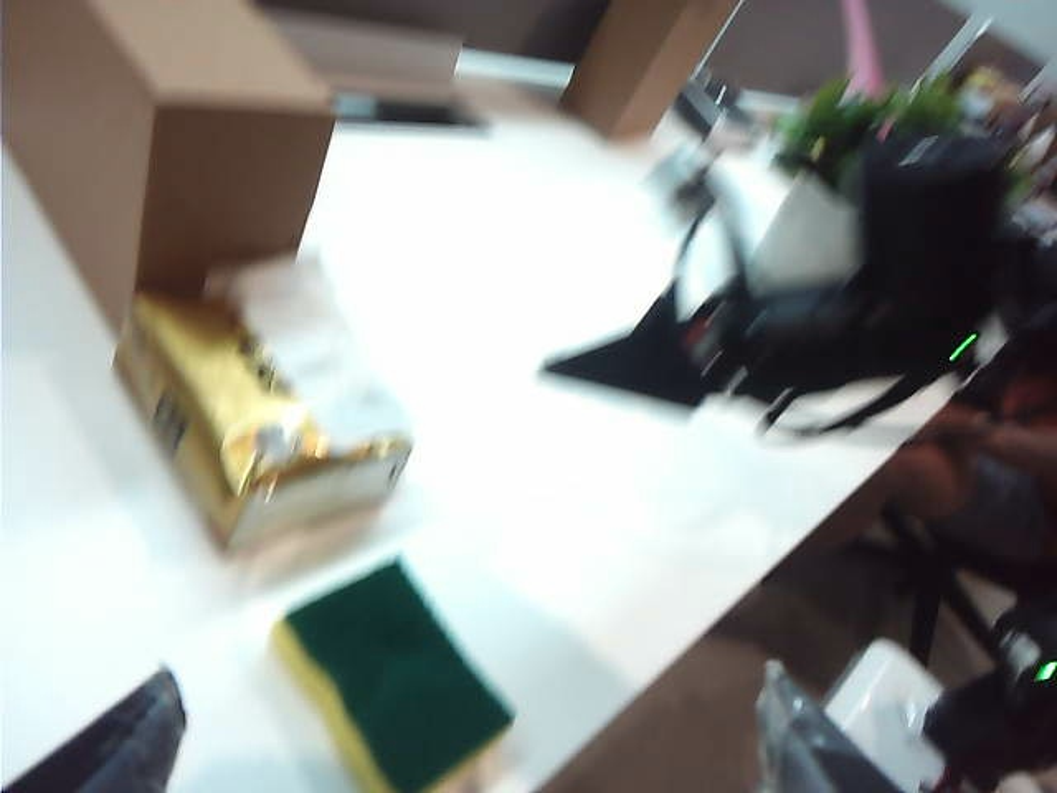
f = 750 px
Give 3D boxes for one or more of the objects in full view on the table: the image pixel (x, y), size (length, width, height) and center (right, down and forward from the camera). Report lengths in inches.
1. gold tissue pack: [253, 455], [5.3, 3.9, 2.5], [-5.7, 0.3, 16.2] in

